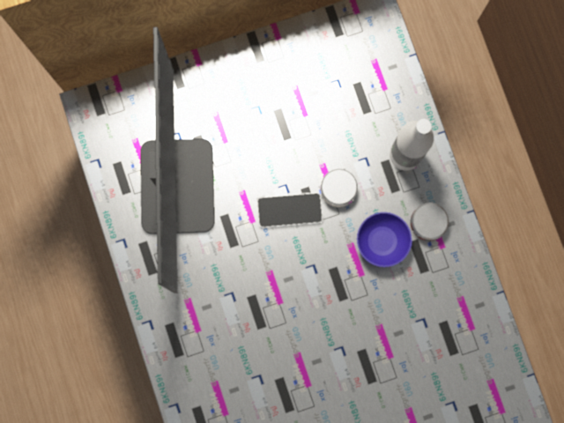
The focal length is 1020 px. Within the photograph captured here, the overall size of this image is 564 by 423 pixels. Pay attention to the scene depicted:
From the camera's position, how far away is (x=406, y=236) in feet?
7.657

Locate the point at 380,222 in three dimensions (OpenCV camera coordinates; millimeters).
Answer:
(226, 25, 2352)

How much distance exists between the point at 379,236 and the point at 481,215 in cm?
76.0

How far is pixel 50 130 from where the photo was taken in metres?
3.052

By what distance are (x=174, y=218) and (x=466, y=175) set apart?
1137 millimetres

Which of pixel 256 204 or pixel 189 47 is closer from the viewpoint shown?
pixel 256 204

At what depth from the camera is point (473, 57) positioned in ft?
10.125

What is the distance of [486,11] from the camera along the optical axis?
2.984 meters

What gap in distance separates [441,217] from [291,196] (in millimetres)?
347

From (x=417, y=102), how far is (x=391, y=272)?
0.405 m

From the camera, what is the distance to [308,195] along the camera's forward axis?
2364mm

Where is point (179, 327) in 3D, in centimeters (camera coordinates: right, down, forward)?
(-23.4, 26.4, 233.0)

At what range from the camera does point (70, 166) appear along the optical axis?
303.7 centimetres

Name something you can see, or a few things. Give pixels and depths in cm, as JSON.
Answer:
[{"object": "can", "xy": [338, 188], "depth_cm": 234.0}, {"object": "phone", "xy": [289, 210], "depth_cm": 235.9}]

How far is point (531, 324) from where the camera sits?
2.978m

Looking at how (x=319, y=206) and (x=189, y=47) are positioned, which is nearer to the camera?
(x=319, y=206)

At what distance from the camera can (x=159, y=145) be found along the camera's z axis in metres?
1.990
